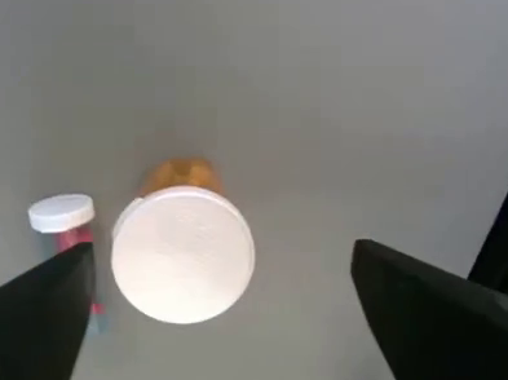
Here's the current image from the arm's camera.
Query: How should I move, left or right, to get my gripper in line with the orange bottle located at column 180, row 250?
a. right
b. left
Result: b
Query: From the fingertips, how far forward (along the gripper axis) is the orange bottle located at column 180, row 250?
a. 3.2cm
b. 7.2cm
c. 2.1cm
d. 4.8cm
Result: c
